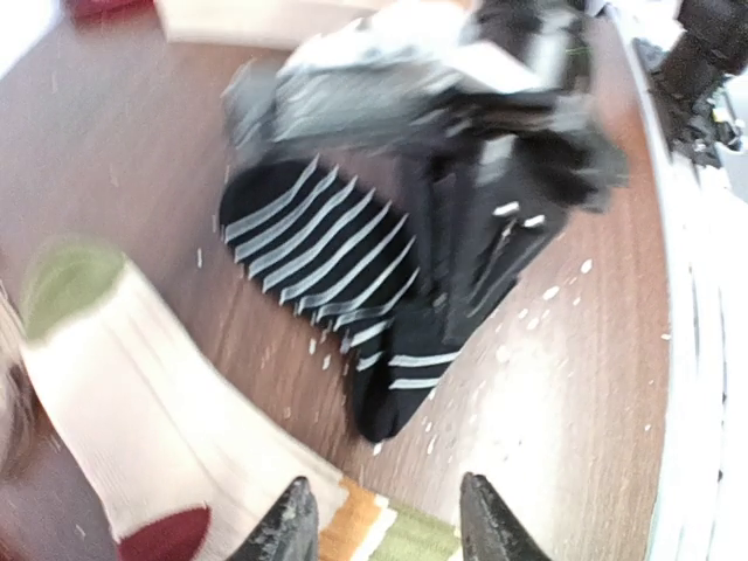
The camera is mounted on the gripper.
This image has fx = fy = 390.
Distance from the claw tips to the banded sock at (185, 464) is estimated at 3.9 in.
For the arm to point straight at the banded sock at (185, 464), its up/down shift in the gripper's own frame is 1.5 in down.
